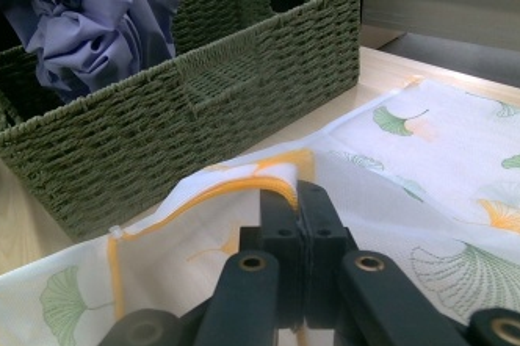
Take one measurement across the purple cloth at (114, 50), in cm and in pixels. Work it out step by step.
Real size ≈ 14.8 cm
Opposite edges: (27, 50), (173, 50)
Size in pixels = 173 − 27 = 146 px
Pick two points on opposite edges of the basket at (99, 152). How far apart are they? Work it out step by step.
Real size ≈ 37.3 cm
Opposite edges: (1, 157), (357, 58)
Size in pixels = √((357 − 1)² + (157 − 58)²) = 370 px
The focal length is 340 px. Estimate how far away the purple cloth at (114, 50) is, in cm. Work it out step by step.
Distance = focal length × real size ÷ size in pixels = 340 × 14.8 ÷ 146 = 34.5 cm
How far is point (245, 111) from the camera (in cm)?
35.1
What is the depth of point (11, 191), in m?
0.404
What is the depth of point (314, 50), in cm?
36.9
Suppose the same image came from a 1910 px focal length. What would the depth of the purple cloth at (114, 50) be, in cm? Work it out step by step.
Distance = focal length × real size ÷ size in pixels = 1910 × 14.8 ÷ 146 = 193.6 cm
